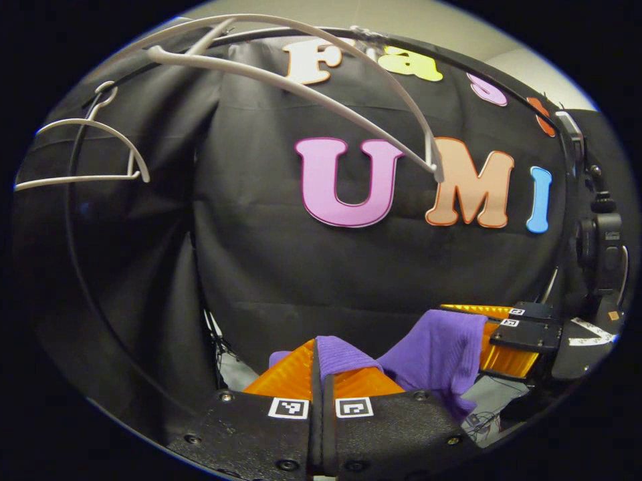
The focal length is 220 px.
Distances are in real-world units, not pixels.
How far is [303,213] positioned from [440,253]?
40.8 cm

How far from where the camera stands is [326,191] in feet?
1.825

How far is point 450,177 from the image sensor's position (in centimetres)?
48.1

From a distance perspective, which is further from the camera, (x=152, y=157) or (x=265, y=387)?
(x=152, y=157)

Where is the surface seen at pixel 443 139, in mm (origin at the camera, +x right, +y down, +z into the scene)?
(331, -314, 453)

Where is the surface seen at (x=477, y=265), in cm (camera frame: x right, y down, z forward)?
(47.3, 8.4, 51.9)

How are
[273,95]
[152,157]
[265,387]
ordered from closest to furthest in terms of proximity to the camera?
[265,387] < [152,157] < [273,95]

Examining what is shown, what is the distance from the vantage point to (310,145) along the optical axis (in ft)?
1.748

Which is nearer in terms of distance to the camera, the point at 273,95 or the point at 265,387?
the point at 265,387

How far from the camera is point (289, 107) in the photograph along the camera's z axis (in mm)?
518

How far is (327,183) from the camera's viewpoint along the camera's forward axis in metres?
0.552

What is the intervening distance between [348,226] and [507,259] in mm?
539

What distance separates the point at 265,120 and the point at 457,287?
2.682 ft

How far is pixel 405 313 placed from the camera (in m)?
0.590

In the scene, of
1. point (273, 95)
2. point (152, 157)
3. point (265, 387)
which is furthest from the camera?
point (273, 95)

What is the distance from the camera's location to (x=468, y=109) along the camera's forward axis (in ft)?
1.366

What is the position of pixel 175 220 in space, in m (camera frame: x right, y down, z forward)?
(-0.474, -0.075, 0.579)

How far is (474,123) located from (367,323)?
0.792m

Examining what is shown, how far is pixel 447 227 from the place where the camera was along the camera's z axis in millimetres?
518

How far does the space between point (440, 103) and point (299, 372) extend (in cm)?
74.5

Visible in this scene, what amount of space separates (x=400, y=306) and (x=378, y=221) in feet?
0.977

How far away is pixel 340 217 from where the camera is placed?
56.6 centimetres
